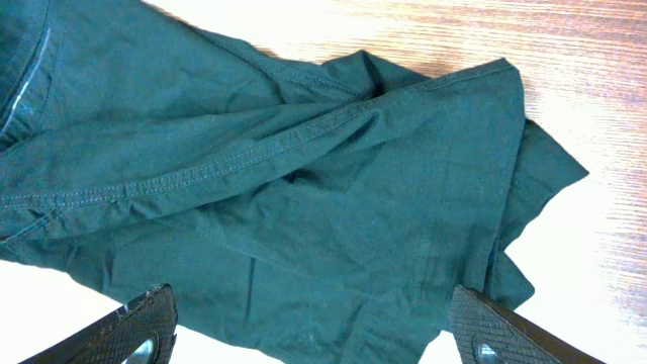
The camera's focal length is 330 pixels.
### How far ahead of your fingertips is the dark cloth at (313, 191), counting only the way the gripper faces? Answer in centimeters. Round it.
about 15 cm

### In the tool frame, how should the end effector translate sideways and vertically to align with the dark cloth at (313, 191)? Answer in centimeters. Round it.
1 cm to the left / 4 cm down

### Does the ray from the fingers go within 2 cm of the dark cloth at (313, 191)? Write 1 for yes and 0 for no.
0

